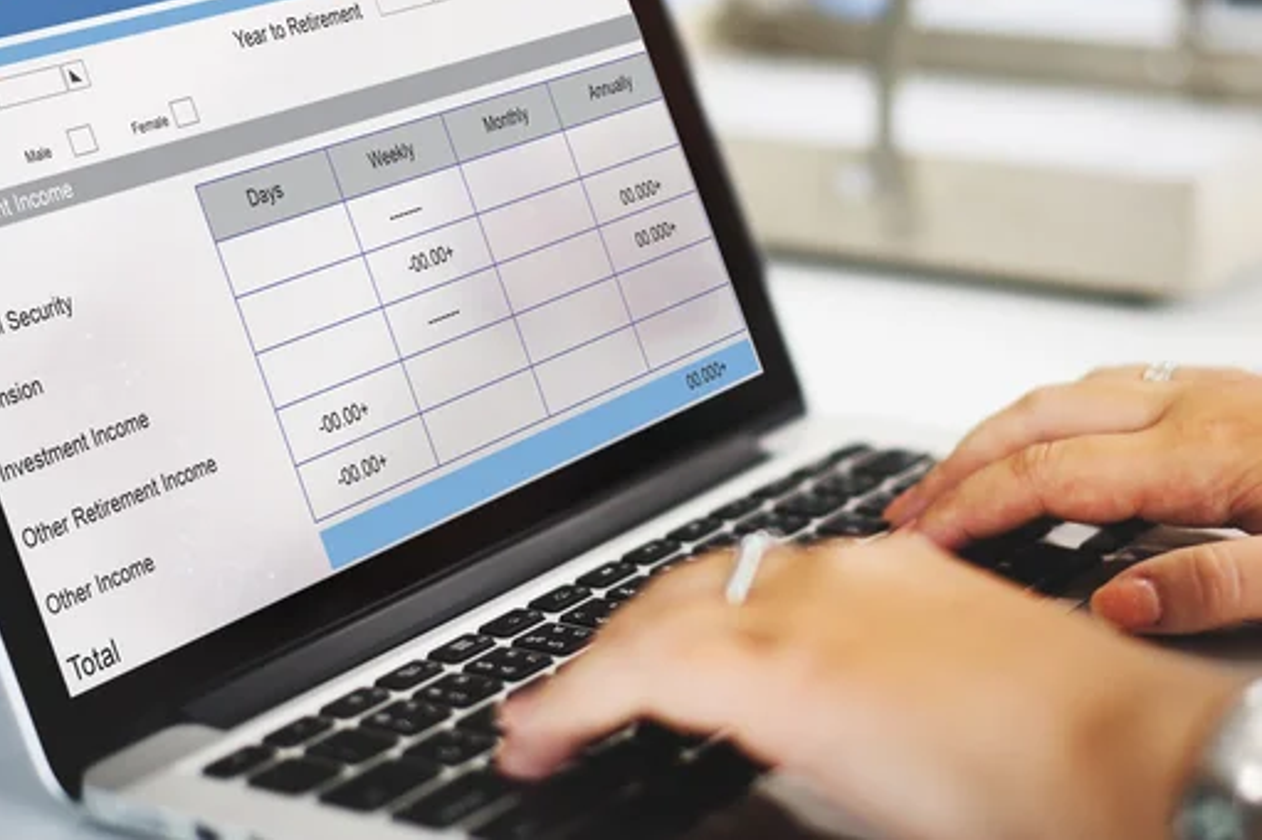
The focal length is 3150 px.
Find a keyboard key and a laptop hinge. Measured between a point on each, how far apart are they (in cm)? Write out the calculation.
Keyboard key: pixel (381, 784), depth ≈ 67.7 cm
Laptop hinge: pixel (470, 584), depth ≈ 77.2 cm
Offset in the image plane ≈ 3.8 cm
Depth offset = 77.2 - 67.7 = 9.5 cm
Total distance = √(offset in the image plane² + depth offset²) = √(3.8² + 9.5²) = 10.2 cm
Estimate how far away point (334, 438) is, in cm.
76.1
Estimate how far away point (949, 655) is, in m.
0.683
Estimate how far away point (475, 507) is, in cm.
78.7
